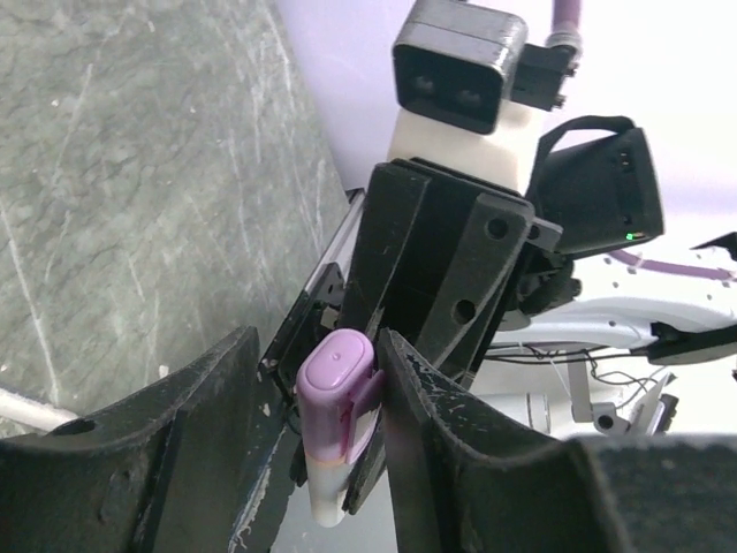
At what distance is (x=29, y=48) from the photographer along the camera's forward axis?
0.27 meters

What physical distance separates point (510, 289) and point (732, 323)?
31.1cm

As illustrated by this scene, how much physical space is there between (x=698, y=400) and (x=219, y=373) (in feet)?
2.77

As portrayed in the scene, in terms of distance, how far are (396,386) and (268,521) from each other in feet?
1.23

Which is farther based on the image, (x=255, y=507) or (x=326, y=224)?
(x=326, y=224)

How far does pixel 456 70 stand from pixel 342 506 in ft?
0.51

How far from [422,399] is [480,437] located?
0.064ft

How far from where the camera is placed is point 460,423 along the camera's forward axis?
0.08 meters

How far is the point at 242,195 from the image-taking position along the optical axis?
0.46 meters

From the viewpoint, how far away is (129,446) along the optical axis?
0.06 m

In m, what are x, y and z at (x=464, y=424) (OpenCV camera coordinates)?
(0.015, 0.023, 0.079)

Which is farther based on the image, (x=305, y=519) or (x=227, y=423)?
(x=305, y=519)

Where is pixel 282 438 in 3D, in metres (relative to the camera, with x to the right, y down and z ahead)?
(-0.079, 0.148, 0.451)

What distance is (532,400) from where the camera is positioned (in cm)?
82.5

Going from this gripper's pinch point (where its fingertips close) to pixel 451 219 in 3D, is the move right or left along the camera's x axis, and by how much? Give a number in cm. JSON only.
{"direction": "right", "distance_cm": 4.8}

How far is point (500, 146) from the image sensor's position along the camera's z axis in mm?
199

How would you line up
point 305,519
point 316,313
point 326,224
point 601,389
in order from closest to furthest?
point 305,519, point 316,313, point 326,224, point 601,389

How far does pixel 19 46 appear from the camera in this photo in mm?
267

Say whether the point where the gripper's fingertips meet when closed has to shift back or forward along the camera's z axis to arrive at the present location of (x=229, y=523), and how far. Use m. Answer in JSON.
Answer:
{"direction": "back", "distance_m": 0.047}

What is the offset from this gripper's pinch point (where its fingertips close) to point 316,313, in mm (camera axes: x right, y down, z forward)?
(-40, 21, 369)

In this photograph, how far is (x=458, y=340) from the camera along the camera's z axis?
0.615 ft

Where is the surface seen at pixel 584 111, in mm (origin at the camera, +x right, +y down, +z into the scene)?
(271, -208, 642)

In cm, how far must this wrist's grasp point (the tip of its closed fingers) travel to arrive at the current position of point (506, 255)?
7.8

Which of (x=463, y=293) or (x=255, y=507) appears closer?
(x=463, y=293)

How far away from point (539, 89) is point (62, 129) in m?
0.27

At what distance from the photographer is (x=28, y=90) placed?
26.9 centimetres

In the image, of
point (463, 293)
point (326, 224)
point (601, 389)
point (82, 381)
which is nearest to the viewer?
point (463, 293)
